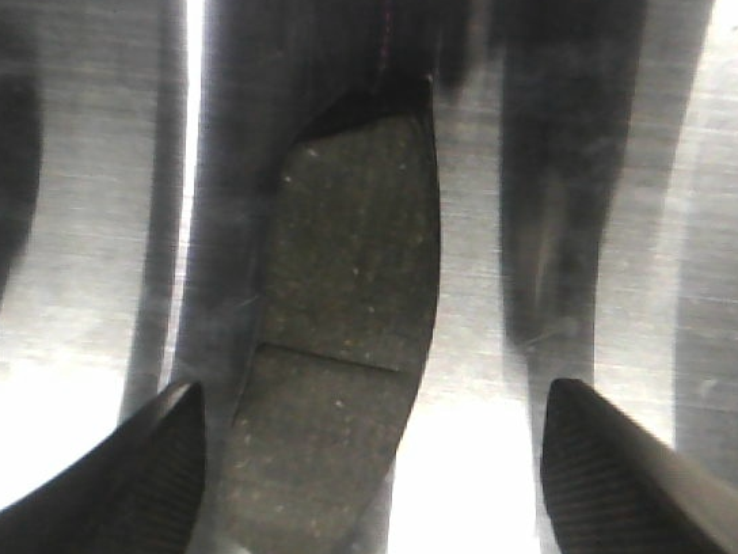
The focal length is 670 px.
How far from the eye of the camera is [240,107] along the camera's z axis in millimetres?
139

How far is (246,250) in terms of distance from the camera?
146 mm

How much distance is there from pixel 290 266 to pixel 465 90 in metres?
0.050

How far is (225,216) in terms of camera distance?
0.145 meters

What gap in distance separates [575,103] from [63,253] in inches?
4.48

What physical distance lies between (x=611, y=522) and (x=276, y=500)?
0.232 ft

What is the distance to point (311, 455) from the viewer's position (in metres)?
0.133

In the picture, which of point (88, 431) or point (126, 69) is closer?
point (126, 69)

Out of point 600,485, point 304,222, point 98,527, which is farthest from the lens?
point 304,222

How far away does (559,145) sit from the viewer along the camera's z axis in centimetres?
13.6

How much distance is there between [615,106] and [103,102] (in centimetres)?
10.4

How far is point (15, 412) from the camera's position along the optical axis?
16.5 cm

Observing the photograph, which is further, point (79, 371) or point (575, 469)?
point (79, 371)

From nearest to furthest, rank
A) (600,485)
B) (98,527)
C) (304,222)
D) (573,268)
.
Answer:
(98,527) < (600,485) < (304,222) < (573,268)

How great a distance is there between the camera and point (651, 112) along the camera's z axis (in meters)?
0.130

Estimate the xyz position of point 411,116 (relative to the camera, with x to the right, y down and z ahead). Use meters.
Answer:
(0.007, -0.027, 0.113)

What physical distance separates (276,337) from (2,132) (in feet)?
0.243

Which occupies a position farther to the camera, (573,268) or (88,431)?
(88,431)

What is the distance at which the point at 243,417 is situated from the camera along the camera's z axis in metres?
0.133

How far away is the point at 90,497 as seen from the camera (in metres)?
0.077

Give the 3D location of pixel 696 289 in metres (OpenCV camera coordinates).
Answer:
(0.070, 0.003, 0.143)

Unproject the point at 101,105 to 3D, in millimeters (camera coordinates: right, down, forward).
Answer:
(-55, -35, 138)

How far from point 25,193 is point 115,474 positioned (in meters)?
0.087
